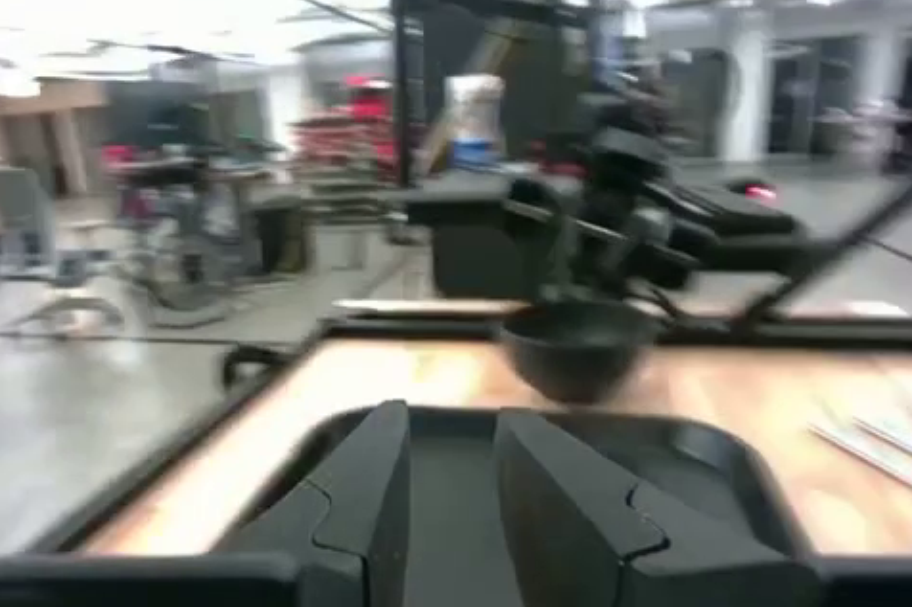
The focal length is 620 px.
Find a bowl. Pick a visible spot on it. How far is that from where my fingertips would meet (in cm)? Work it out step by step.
Where the fingertips would meet: at (455, 427), depth ≈ 11.0 cm
Bowl: at (594, 351), depth ≈ 54.5 cm
Forward = object depth − fingertip depth = 54.5 − 11.0 = 43.5 cm
Right of the fingertips ≈ 16.3 cm
Down from the fingertips ≈ 0.9 cm
Straight-line distance = √(forward² + right² + down²) = √(43.5² + 16.3² + 0.9²) = 46.5 cm
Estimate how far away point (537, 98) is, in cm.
135.3
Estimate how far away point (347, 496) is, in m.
0.070
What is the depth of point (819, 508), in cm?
41.9
